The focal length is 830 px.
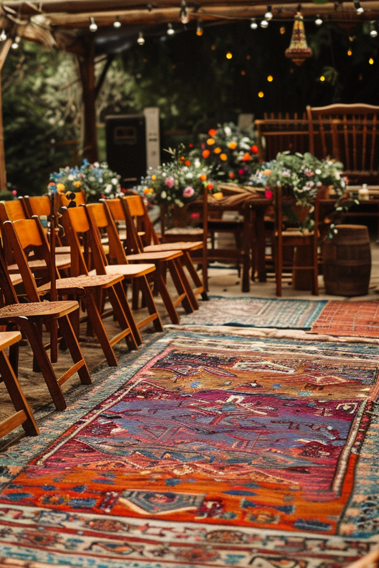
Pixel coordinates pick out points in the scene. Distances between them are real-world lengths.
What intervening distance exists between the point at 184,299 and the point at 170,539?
4236mm

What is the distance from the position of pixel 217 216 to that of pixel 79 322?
2.98 metres

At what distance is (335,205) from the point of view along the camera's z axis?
8.02 m

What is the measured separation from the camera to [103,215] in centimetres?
644

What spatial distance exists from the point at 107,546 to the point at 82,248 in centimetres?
396

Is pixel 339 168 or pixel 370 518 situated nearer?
pixel 370 518

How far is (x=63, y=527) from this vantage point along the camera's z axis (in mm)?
2910

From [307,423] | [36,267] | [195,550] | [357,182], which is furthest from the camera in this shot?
[357,182]

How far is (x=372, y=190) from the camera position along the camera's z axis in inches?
359

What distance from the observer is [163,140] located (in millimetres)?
15409

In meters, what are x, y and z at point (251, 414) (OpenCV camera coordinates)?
(0.31, 0.66, 4.20)

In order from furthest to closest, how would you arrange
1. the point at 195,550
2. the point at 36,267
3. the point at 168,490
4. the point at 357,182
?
the point at 357,182
the point at 36,267
the point at 168,490
the point at 195,550

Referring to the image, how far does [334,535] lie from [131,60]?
1359 cm

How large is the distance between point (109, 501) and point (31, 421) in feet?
2.81

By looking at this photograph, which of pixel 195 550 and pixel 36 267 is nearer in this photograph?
pixel 195 550

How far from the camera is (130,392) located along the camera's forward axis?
4.63 m

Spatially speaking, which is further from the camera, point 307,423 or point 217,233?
point 217,233

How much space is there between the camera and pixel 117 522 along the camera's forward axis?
2.96 metres

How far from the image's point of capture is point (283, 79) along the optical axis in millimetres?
15117

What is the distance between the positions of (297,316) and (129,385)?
2347 mm

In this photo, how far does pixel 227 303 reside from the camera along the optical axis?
7420 mm

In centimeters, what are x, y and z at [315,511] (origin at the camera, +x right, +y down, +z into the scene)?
(45, 82, 304)

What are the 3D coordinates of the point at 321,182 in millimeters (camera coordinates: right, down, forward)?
(1219, -940, 7795)
